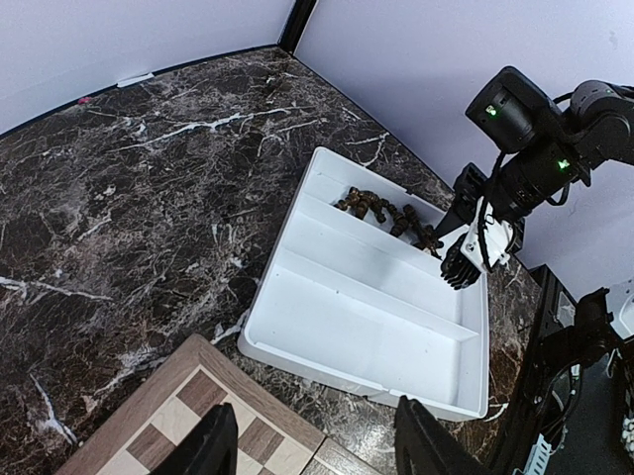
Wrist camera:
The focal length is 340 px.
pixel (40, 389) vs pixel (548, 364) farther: pixel (548, 364)
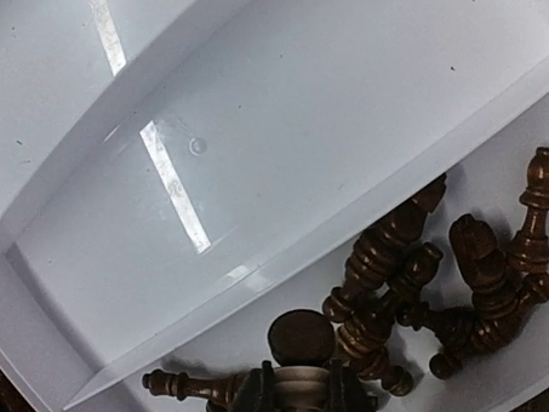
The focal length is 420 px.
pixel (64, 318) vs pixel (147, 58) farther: pixel (64, 318)
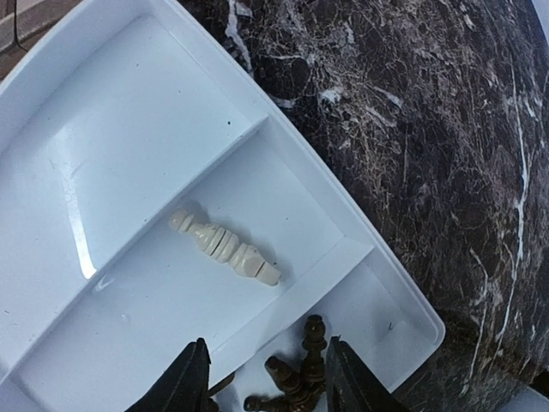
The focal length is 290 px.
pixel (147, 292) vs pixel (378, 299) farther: pixel (378, 299)
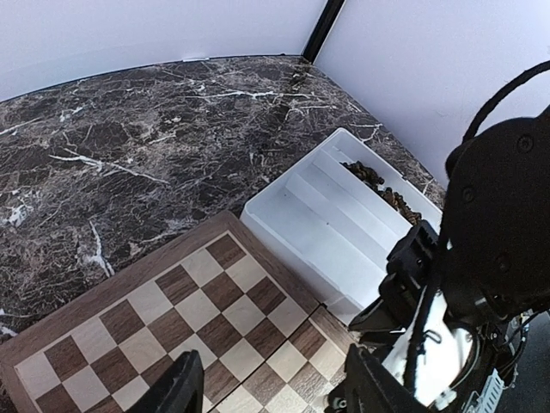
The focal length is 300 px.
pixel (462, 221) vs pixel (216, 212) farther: pixel (216, 212)
